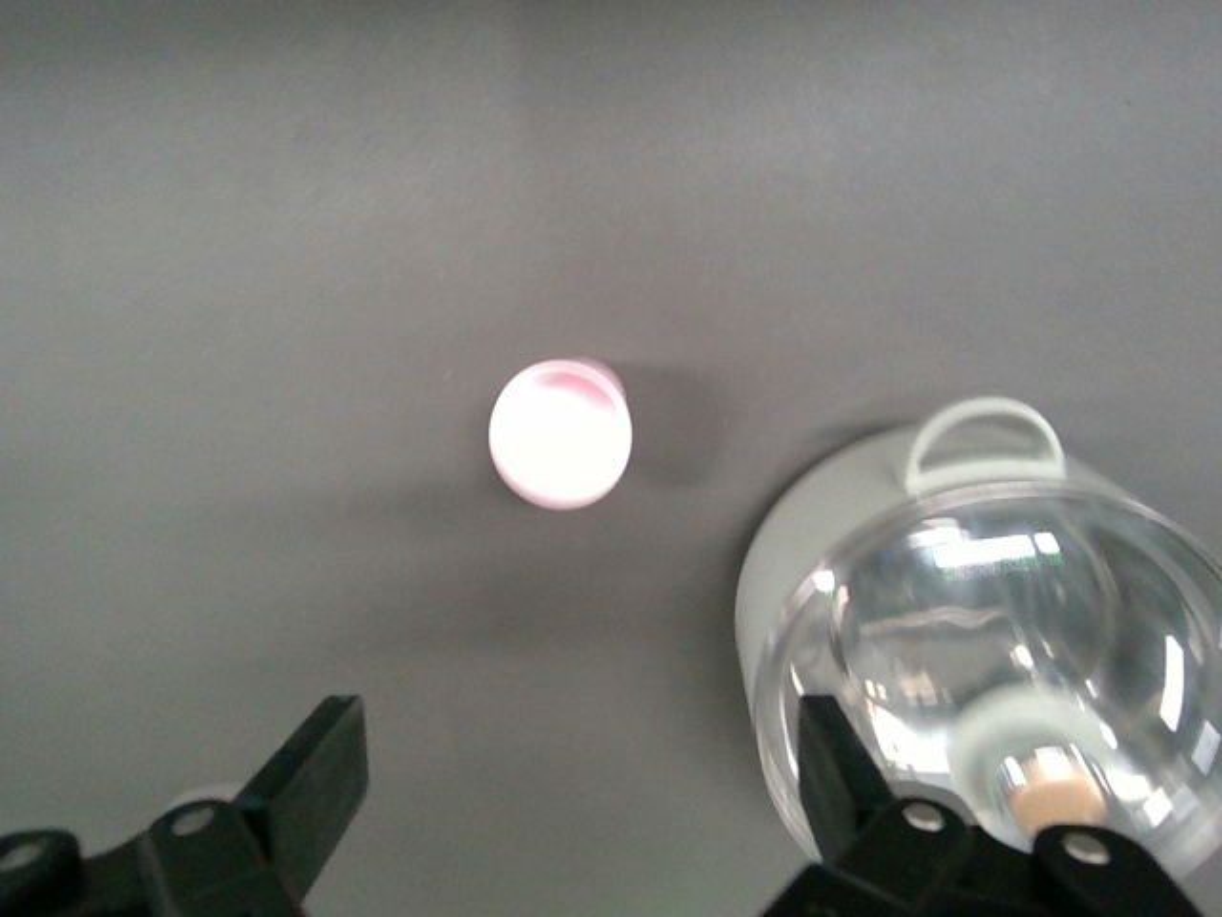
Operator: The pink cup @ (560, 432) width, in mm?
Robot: ~83 mm
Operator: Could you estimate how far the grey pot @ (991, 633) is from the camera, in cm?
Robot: ~44.9 cm
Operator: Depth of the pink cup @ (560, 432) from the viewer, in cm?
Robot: ~42.8 cm
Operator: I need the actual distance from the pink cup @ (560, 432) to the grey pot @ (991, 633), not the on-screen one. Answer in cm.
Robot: ~28.9 cm
